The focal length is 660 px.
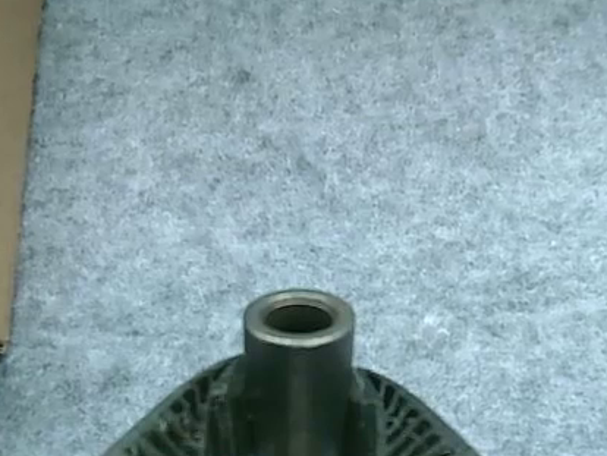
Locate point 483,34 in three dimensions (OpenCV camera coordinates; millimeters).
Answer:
(63, -68, 232)

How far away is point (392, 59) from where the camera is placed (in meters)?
0.23

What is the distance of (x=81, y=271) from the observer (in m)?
0.22

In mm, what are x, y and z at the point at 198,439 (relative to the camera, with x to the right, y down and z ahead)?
(-16, 33, 103)

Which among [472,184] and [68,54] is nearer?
[472,184]

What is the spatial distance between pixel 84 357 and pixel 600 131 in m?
0.18

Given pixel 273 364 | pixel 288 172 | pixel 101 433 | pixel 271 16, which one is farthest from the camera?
pixel 271 16

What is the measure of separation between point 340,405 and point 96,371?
0.380ft

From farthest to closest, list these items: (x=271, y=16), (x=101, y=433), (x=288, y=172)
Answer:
(x=271, y=16) → (x=288, y=172) → (x=101, y=433)

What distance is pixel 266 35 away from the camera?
24.2cm

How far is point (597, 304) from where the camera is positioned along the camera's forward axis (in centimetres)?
19.5

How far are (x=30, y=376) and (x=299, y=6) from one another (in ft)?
0.51

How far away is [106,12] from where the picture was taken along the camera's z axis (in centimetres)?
25.3

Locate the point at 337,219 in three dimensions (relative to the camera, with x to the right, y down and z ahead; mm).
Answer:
(11, -3, 214)

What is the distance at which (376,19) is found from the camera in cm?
23.9

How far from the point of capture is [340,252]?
0.688ft

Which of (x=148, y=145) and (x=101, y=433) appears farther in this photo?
(x=148, y=145)

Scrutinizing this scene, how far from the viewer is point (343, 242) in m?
0.21

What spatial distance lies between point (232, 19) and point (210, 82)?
0.088 ft

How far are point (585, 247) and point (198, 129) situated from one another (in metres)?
0.13

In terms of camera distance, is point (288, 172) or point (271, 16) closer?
point (288, 172)

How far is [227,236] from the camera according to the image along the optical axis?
0.22 meters

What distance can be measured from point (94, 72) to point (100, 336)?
97mm
